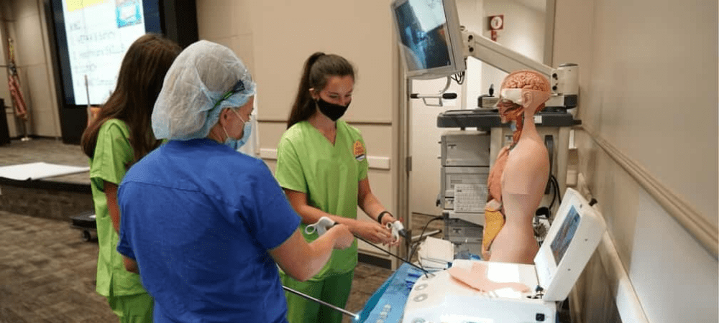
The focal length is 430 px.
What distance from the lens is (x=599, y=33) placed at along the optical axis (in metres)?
1.83

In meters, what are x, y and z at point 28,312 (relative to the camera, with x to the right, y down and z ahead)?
(-1.98, 0.90, 2.57)

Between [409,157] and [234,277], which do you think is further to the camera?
[409,157]

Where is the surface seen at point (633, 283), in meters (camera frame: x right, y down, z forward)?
(0.60, 0.27, 0.94)

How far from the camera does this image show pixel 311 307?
1.48 m

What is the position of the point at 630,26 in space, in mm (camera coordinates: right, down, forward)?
(703, -352, 1118)

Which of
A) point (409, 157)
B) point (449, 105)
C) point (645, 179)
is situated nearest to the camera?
point (645, 179)

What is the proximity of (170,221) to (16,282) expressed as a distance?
3078 millimetres

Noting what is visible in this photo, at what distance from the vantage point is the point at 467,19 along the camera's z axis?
3.82 m

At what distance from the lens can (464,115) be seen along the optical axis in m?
1.76

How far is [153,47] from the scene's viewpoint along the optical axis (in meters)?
1.19

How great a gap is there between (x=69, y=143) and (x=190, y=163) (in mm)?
7177

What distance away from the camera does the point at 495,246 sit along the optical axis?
1.28 metres

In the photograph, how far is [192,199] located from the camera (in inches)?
31.8

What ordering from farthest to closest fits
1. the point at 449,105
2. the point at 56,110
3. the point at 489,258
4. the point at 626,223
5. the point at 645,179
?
the point at 56,110, the point at 449,105, the point at 489,258, the point at 626,223, the point at 645,179

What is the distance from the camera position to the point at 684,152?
674mm

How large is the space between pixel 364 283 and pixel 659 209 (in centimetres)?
227

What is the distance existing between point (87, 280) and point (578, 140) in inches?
133

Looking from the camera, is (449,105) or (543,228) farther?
(449,105)

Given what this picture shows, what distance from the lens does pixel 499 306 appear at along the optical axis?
86 centimetres

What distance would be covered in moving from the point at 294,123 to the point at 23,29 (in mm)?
8301

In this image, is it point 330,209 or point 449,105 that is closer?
point 330,209

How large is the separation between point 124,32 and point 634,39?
4.85 meters
